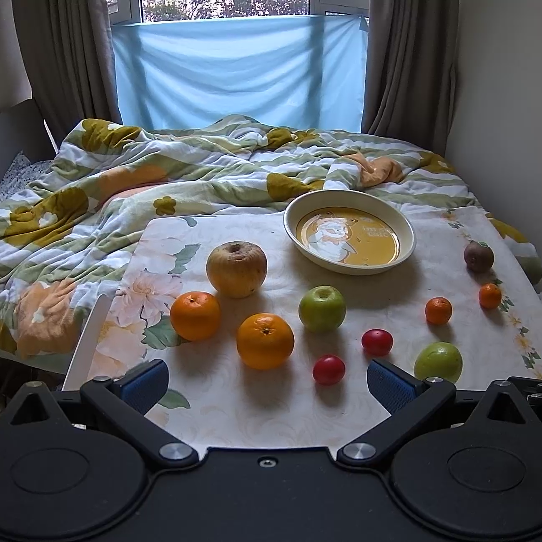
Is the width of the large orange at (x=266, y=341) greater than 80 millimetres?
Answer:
No.
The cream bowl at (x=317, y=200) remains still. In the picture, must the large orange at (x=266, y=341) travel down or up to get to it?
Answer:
Up.
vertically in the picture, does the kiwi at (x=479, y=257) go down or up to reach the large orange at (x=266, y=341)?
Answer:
Down.
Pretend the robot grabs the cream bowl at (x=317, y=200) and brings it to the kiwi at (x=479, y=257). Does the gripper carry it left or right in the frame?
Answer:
Right.
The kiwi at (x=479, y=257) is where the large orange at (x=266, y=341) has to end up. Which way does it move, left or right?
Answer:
Right.
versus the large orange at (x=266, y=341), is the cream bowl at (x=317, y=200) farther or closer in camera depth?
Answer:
Farther.
